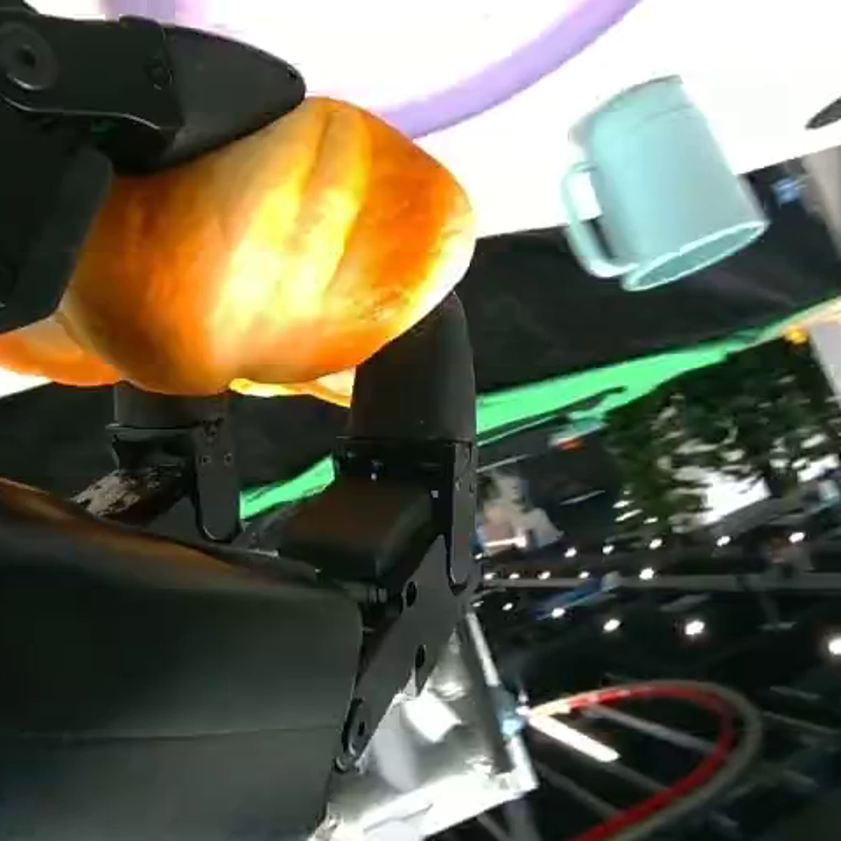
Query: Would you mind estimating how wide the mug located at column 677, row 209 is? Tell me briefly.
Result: Close to 3.6 inches.
